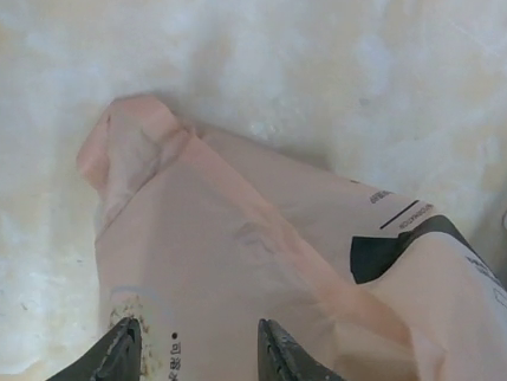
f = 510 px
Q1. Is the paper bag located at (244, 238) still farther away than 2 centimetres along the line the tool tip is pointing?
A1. Yes.

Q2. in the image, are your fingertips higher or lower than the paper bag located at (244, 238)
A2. Lower.

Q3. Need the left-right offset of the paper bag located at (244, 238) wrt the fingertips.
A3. Right 1.5 centimetres.

